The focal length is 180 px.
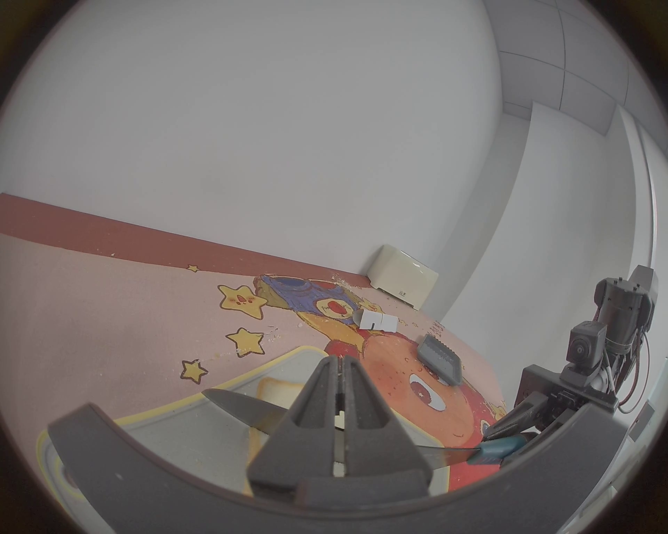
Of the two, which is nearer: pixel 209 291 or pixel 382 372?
pixel 209 291

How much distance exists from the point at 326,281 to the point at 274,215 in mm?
203

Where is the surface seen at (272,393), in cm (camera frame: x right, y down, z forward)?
(-5.3, 10.3, 12.5)

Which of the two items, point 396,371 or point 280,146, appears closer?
point 396,371

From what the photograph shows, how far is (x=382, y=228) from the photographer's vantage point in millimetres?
624

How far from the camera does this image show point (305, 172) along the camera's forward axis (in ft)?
1.15

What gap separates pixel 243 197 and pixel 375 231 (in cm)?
43.8

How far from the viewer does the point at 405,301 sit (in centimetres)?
64.5

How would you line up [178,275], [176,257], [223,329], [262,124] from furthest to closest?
[262,124] > [176,257] > [178,275] > [223,329]

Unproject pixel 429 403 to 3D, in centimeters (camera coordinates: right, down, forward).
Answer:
(13.2, 19.3, 20.2)

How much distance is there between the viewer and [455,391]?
25.8 centimetres

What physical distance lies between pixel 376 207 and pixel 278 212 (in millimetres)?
323

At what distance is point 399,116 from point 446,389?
27.08 inches

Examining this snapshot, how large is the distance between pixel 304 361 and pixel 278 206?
297 mm

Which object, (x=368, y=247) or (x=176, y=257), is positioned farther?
(x=368, y=247)

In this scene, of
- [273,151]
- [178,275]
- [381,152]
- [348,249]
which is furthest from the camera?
[348,249]

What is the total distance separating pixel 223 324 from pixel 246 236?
0.709 ft

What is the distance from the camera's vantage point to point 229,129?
0.717 ft

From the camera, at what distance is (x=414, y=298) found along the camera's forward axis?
64.3cm

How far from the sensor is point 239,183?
277 mm

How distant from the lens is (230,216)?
0.29m

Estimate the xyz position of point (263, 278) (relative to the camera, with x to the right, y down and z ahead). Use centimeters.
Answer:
(-13.2, 2.0, 31.3)

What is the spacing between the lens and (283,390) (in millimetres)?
133
